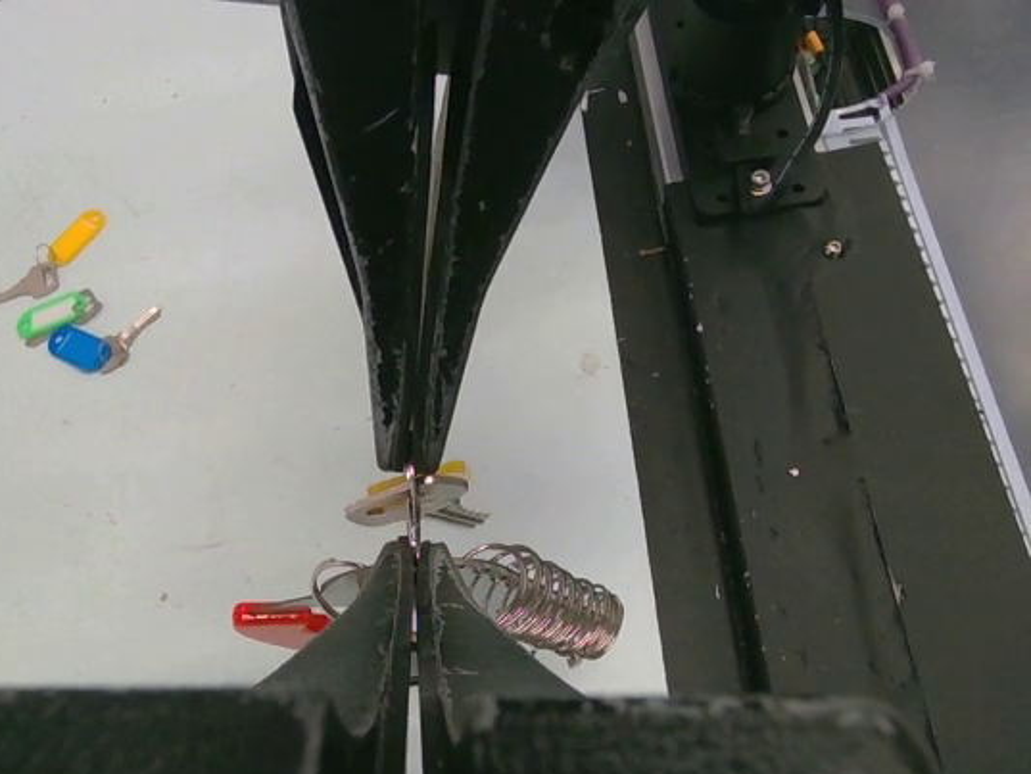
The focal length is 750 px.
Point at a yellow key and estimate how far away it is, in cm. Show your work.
Pixel: (81, 231)
Edges: (52, 262), (101, 213)
Size in the image = √((101 - 52)² + (262 - 213)²) = 69 px
True size ≈ 4.7 cm
Depth = focal length · true size / size in the image = 750 · 4.7 / 69 = 51.1 cm
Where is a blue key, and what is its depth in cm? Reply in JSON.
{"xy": [73, 344], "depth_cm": 46.3}
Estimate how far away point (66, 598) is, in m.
0.403
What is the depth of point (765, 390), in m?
0.374
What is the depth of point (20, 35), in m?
0.606
